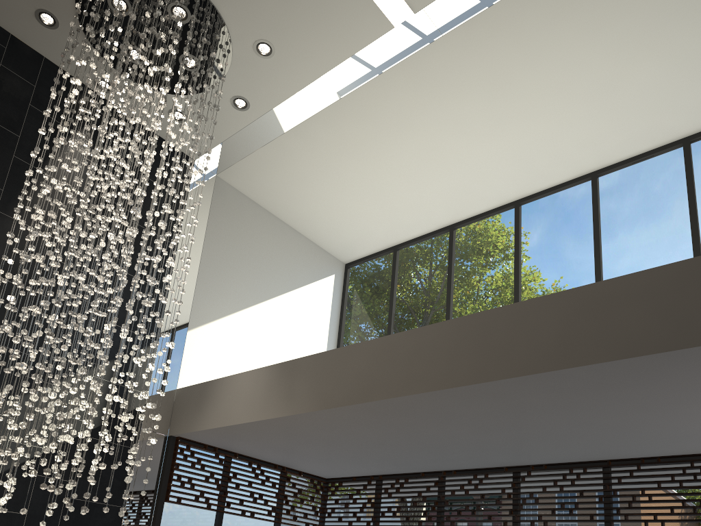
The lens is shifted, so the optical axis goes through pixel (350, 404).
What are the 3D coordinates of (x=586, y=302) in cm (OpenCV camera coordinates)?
(136, -59, 339)

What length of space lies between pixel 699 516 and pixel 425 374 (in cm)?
266

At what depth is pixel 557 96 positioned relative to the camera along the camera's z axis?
17.7 ft

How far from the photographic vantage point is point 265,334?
7.14m

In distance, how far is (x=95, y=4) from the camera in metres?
4.77

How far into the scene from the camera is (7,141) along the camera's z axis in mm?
5116

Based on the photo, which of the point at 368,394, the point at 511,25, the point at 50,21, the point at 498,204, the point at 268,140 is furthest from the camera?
the point at 498,204

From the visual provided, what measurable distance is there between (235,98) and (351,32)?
1385 millimetres

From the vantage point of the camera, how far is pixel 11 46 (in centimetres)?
525

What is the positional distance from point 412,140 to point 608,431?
3.59 meters

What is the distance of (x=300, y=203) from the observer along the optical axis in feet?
23.8

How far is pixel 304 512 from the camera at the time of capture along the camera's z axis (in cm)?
709

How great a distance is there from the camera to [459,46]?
16.4 ft

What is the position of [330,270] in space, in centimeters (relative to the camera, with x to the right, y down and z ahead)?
(-28, -187, 822)

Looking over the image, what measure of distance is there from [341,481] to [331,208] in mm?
3370

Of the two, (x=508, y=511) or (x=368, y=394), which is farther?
(x=508, y=511)

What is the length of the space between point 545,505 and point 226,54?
5025mm

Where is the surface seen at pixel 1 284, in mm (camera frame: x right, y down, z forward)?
(-2912, -1004, 4929)

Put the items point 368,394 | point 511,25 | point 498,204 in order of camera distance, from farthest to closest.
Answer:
point 498,204
point 511,25
point 368,394

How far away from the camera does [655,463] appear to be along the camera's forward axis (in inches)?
197

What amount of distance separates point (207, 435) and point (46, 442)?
1.52 meters

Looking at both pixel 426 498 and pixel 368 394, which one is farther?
pixel 426 498
